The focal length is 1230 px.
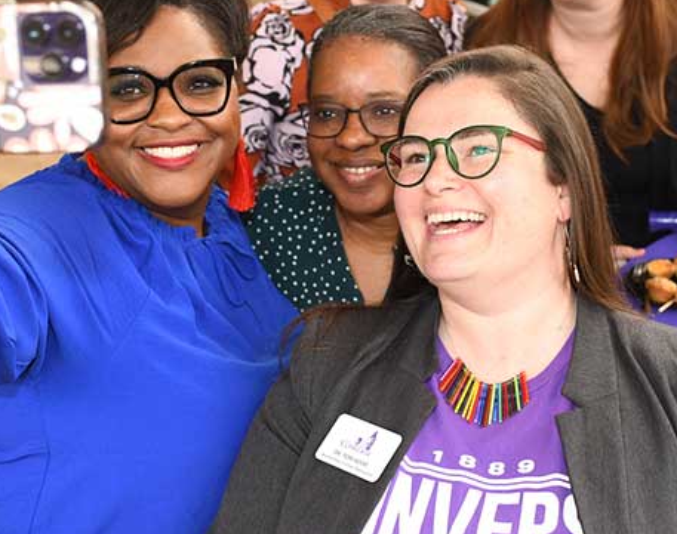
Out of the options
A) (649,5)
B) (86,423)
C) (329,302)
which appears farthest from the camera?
(649,5)

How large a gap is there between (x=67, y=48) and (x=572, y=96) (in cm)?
91

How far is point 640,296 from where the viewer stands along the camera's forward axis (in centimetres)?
249

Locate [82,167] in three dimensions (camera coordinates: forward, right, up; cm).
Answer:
(167, -35, 14)

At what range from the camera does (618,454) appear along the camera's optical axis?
1.59m

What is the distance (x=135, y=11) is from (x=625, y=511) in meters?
0.91

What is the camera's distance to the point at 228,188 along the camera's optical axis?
1918 mm

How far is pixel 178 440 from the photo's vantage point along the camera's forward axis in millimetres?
1587

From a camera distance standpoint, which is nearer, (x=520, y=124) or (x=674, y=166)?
(x=520, y=124)

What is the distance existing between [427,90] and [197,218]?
0.38 metres

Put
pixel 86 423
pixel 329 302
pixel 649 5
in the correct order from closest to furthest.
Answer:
pixel 86 423, pixel 329 302, pixel 649 5

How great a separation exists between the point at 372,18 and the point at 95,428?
95 centimetres

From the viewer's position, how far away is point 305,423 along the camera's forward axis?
67.7 inches

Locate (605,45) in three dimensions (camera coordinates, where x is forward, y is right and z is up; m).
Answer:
(2.83, 0.61, 0.51)

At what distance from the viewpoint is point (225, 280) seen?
1.76m

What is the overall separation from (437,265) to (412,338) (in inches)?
6.8

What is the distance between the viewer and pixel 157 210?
171 centimetres

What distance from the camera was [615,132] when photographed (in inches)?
109

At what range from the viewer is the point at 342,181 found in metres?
2.08

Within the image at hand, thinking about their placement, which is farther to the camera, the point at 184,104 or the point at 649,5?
the point at 649,5

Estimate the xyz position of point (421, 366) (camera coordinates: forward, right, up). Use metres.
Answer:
(1.74, 0.12, -0.14)

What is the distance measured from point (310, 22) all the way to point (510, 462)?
1.47 meters
